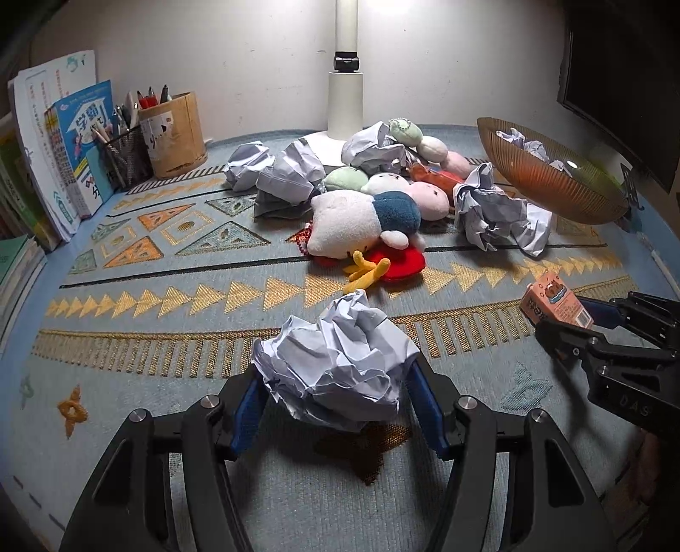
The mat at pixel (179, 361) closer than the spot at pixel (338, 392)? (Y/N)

N

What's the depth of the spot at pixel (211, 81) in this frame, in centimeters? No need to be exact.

Roughly 28 cm.

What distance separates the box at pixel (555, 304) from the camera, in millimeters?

It's roughly 128 mm from the lens.

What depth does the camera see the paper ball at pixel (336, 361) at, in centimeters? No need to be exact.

It's about 8 cm away.

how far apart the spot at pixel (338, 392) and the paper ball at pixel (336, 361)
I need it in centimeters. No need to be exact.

Roughly 1 cm in a straight line.

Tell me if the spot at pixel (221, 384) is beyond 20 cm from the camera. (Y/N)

N

